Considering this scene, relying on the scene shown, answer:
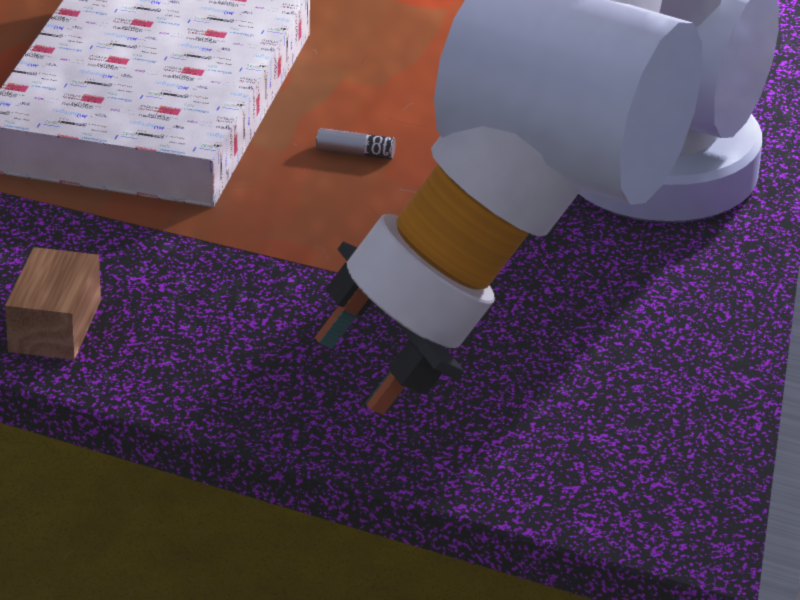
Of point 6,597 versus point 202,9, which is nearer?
point 202,9

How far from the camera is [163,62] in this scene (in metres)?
1.937

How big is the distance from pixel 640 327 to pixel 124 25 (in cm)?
44.0

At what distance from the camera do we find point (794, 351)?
4.745 ft

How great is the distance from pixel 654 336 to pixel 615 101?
32.3 cm

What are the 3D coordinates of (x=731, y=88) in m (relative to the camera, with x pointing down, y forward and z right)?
(-0.131, 1.819, 0.205)

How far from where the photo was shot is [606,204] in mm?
1860

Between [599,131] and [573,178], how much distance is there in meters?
0.041

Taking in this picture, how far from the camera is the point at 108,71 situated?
75.80 inches

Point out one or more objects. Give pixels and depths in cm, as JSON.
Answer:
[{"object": "battery", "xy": [355, 143], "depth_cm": 190.5}]

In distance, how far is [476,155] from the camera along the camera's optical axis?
4.927 feet

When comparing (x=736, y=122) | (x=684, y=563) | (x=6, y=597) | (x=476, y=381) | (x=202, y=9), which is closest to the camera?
(x=684, y=563)

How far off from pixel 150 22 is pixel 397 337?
1.159 feet

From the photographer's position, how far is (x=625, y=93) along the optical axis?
4.784 feet

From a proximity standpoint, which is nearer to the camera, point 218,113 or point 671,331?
point 671,331

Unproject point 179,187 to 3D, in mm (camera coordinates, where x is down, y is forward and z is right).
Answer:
(-71, 1860, -139)

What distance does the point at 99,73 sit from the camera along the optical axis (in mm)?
1923

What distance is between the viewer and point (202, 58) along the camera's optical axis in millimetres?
1942
